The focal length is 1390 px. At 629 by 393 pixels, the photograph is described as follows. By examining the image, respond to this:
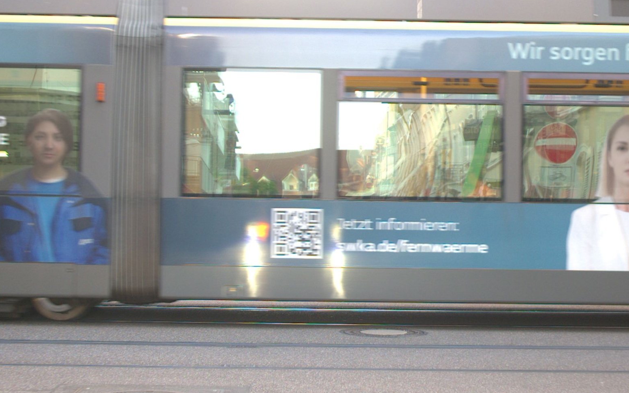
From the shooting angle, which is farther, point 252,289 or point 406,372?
point 252,289

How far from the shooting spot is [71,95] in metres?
13.5

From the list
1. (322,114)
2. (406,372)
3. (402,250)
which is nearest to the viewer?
(406,372)

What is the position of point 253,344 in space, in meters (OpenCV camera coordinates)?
(-0.56, 1.35, 12.71)

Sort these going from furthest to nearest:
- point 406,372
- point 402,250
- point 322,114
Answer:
point 322,114
point 402,250
point 406,372

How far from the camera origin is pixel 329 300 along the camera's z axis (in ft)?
44.0

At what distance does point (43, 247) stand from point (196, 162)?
1695mm

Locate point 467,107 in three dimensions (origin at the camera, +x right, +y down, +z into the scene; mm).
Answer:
(1482, -861, 13454)

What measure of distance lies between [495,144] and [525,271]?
1.26 m

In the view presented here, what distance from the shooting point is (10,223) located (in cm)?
1348

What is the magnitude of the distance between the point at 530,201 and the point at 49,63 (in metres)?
5.41

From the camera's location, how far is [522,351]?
41.2 feet

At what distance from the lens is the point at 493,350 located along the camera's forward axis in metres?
12.5

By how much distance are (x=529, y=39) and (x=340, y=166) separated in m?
2.22

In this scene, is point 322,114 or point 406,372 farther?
point 322,114

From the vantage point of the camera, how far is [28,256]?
13447 mm

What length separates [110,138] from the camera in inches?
531

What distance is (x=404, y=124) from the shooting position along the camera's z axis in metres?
13.4

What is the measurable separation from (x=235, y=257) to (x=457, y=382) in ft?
11.4

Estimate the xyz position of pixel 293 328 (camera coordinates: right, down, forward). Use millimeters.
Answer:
(-220, 1337, 14182)

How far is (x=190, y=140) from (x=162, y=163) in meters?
0.35

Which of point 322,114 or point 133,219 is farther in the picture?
point 322,114

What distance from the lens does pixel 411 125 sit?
13.4 metres
